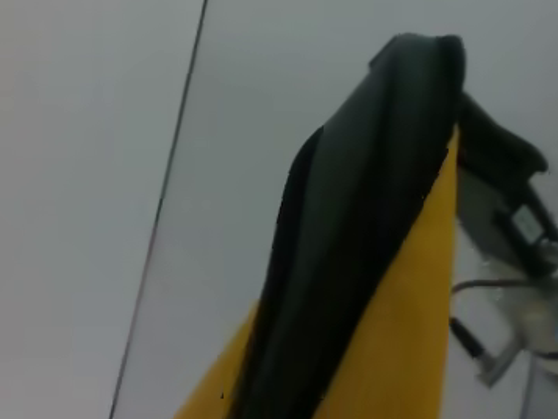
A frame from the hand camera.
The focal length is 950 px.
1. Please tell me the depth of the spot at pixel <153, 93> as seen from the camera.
Approx. 90.5cm
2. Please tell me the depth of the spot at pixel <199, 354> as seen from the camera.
Approx. 93.5cm
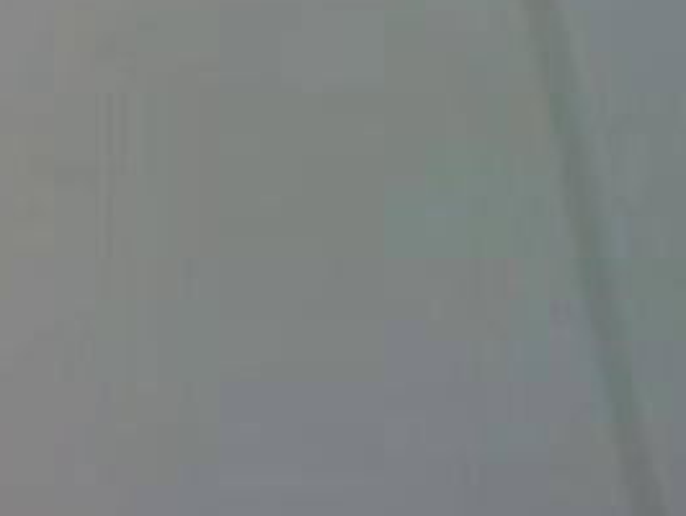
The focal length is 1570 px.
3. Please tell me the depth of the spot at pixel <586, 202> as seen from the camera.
Approx. 60.7cm
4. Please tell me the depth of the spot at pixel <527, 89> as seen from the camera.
Approx. 59.4cm
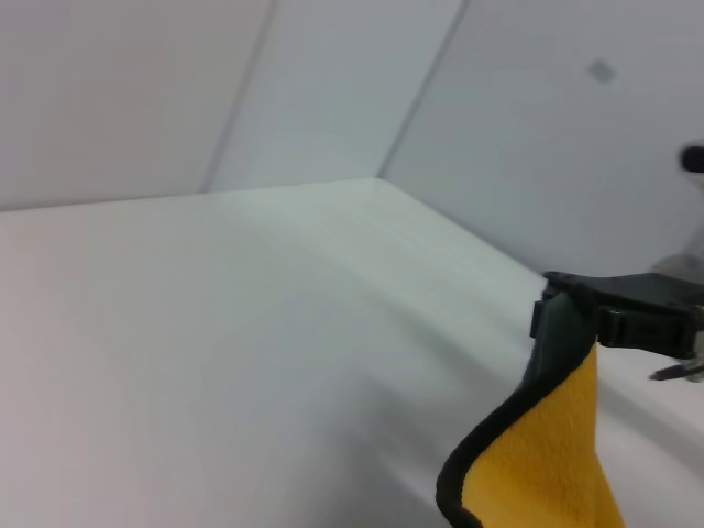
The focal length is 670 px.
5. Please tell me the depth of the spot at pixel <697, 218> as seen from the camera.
Approx. 81.6cm
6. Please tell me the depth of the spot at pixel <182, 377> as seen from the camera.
Approx. 36.8cm
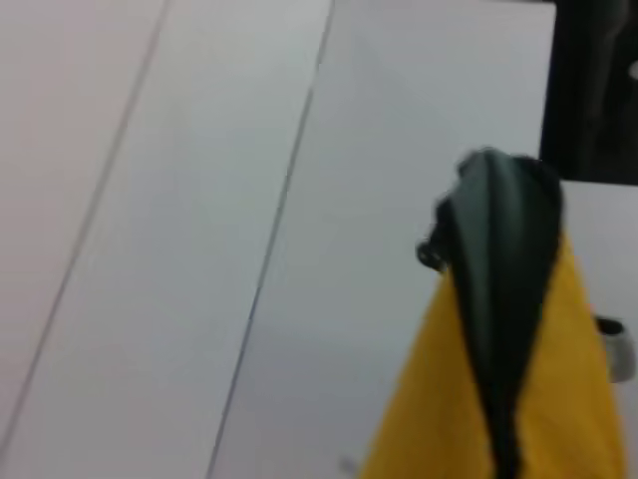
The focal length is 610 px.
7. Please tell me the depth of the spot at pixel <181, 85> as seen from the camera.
Approx. 73.5cm
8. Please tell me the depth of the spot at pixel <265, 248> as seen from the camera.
Approx. 96.4cm
